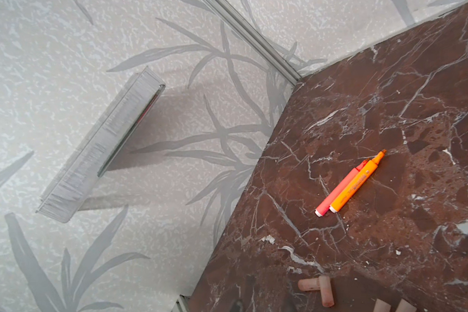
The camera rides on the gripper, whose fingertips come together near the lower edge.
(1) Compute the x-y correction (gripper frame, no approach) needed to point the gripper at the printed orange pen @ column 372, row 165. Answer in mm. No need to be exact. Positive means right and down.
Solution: [183, 99]
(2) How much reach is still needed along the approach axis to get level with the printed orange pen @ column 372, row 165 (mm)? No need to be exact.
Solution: 300
